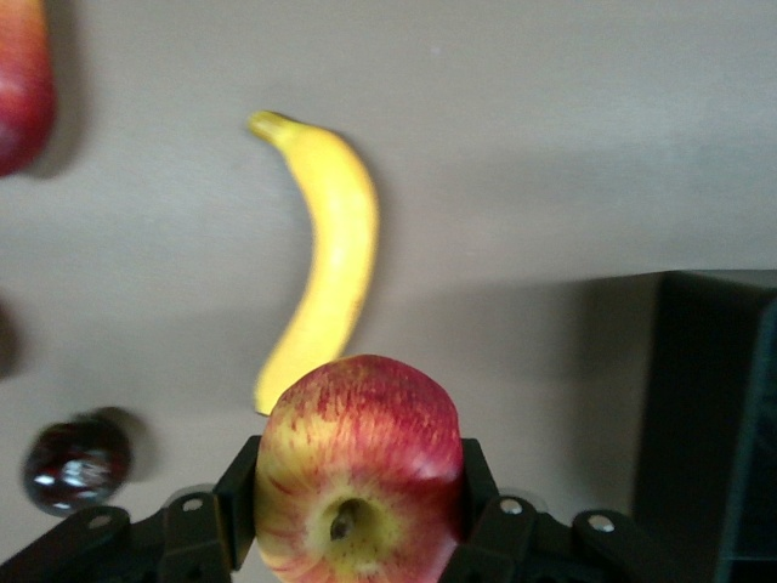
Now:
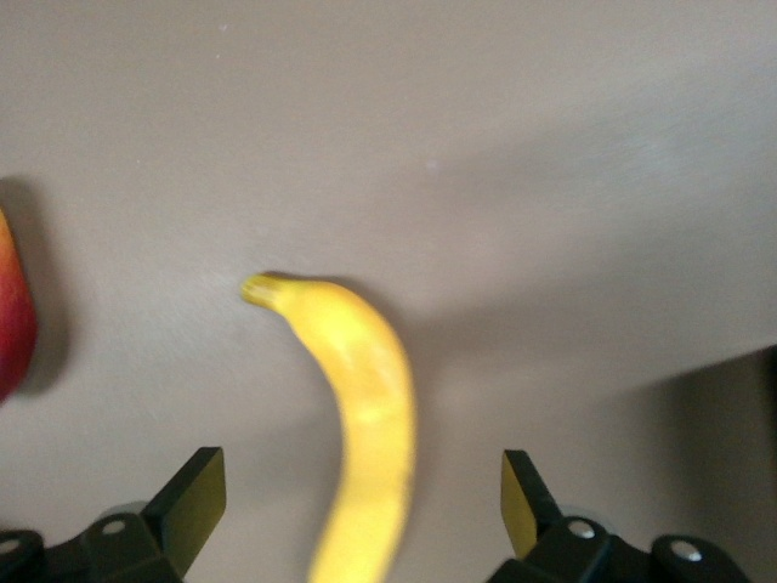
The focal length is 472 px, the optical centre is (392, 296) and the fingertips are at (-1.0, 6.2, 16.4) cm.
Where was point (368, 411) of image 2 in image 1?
[339, 242]
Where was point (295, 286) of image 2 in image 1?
[296, 126]
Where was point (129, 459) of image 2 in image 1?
[119, 254]
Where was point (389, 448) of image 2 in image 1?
[349, 275]
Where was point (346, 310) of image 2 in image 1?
[338, 155]
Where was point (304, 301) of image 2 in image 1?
[302, 140]
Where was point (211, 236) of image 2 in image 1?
[229, 67]
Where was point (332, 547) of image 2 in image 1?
[284, 353]
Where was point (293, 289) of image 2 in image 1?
[294, 128]
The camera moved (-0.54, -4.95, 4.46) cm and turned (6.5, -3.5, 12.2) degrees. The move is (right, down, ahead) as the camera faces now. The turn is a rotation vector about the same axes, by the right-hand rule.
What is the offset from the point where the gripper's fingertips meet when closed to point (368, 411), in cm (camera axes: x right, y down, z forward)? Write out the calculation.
Match in image 1: (339, 242)
Lens distortion: small
Corrected for the turn = (339, 242) rotated by (-6.5, 3.5, -12.2) degrees = (364, 305)
Shift in y = 305 - 411 = -106 px
Pixels from centre = 305 - 296 = 9 px
Depth = (focal length * move down - pixels from centre * move ahead) / shift = (472 * (-4.95) - 9 * 4.46) / (-106) = (-2336.4 - 40.14) / (-106) = -2376.54 / (-106) = 22.4 cm
Right of the camera = (x - centre x) * depth / focal length = (368 - 392) * 22.4 / 472 = -1.1 cm
Down from the camera = (y - centre y) * depth / focal length = (411 - 296) * 22.4 / 472 = 5.5 cm
Offset = (right, down, depth) - fingertips = (-1.1, 5.5, 22.4) - (-1.0, 6.2, 16.4) = (-0.1, -0.7, 6.0) cm
Would closing now pinch that exact spot? no
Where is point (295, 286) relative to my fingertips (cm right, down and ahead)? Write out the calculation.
Match in image 1: (296, 126)
Lens distortion: small
Corrected for the turn = (296, 126) rotated by (-6.5, 3.5, -12.2) degrees = (301, 205)
Shift in y = 205 - 286 = -81 px
Pixels from centre = 205 - 296 = -91 px
Depth = (focal length * move down - pixels from centre * move ahead) / shift = (472 * (-4.95) - (-91) * 4.46) / (-81) = (-2336.4 - (-405.86)) / (-81) = -1930.54 / (-81) = 23.8 cm
Right of the camera = (x - centre x) * depth / focal length = (295 - 392) * 23.8 / 472 = -4.9 cm
Down from the camera = (y - centre y) * depth / focal length = (286 - 296) * 23.8 / 472 = -0.5 cm
Offset = (right, down, depth) - fingertips = (-4.9, -0.5, 23.8) - (-1.0, 6.2, 16.4) = (-3.9, -6.7, 7.4) cm
Would closing now pinch that exact spot? no
